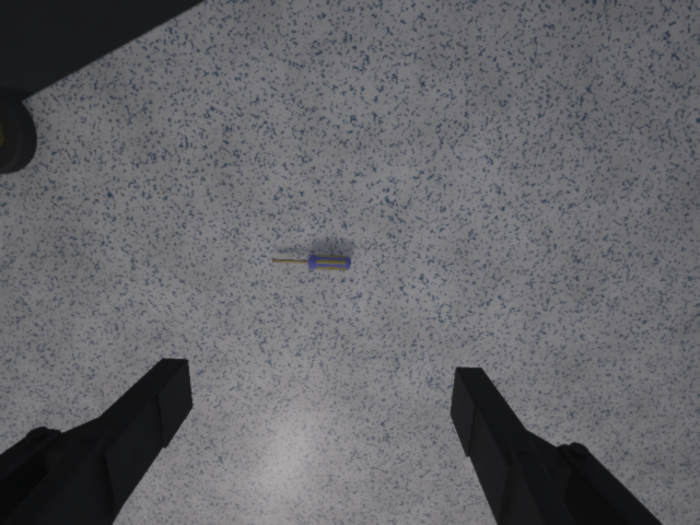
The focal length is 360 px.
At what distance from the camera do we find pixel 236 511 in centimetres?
51.6

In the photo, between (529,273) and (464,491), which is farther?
(464,491)

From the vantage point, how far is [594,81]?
1.185ft

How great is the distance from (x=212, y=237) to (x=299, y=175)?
121mm

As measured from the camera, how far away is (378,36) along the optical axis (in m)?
0.350

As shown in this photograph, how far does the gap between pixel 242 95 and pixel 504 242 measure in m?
0.322

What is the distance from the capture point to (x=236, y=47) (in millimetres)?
352

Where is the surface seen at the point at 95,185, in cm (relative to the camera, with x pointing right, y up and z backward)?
(-27.4, 8.3, -38.8)

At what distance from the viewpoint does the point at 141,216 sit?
39.8 centimetres

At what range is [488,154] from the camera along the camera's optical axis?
14.98 inches

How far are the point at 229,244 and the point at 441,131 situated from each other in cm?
26.0

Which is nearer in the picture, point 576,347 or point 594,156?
point 594,156

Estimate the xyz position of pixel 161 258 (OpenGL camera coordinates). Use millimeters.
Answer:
(-215, 4, -411)

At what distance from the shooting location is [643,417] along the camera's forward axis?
1.551 feet

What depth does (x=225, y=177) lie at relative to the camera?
38.7 centimetres

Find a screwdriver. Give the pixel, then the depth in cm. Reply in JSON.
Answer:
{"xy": [323, 261], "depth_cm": 39.6}

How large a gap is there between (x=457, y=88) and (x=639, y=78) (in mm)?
181

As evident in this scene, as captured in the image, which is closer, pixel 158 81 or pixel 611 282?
pixel 158 81
